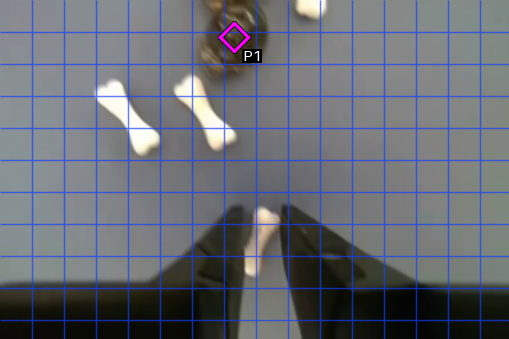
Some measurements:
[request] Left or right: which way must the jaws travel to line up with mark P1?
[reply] left
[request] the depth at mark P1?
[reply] 85 mm
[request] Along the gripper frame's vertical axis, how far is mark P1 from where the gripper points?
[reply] up: 60 mm
